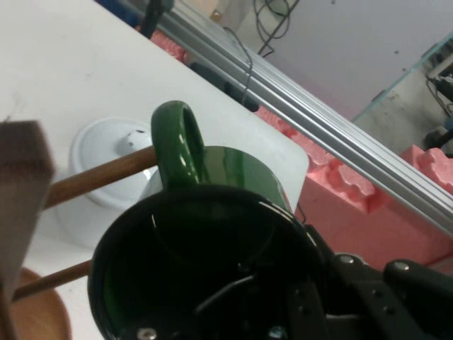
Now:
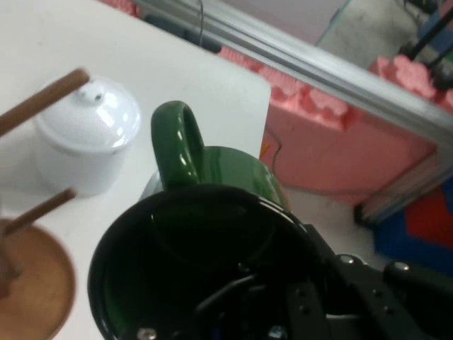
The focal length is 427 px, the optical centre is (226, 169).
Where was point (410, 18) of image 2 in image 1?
[441, 106]
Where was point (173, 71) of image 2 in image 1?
[212, 126]
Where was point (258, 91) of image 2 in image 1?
[294, 161]
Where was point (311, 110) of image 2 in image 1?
[337, 185]
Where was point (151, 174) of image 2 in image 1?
hidden
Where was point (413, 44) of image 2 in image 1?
[441, 134]
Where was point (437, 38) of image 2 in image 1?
out of view
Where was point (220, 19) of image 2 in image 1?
[265, 80]
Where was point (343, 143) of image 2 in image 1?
[363, 224]
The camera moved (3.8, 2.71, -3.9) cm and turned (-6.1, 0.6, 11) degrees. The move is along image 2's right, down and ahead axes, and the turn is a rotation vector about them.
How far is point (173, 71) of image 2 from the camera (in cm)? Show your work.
Match in image 1: (212, 126)
Lens distortion: small
Corrected for the turn = (212, 126) rotated by (6.1, -0.6, -11) degrees = (195, 84)
Disparity in x = 195 - 173 = 22 px
Pixels from centre = 195 - 226 = -31 px
Depth = (focal length · move right - pixels from centre · move ahead) / disparity = (427 · 3.8 - (-31) · (-3.9)) / 22 = (1622.6 - 120.9) / 22 = 1501.7 / 22 = 68.3 cm
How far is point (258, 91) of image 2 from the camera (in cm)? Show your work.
Match in image 1: (294, 161)
Lens distortion: small
Corrected for the turn = (294, 161) rotated by (6.1, -0.6, -11) degrees = (283, 103)
Disparity in x = 283 - 258 = 25 px
Pixels from centre = 283 - 226 = 57 px
Depth = (focal length · move right - pixels from centre · move ahead) / disparity = (427 · 3.8 - 57 · (-3.9)) / 25 = (1622.6 - (-222.3)) / 25 = 1844.9 / 25 = 73.8 cm
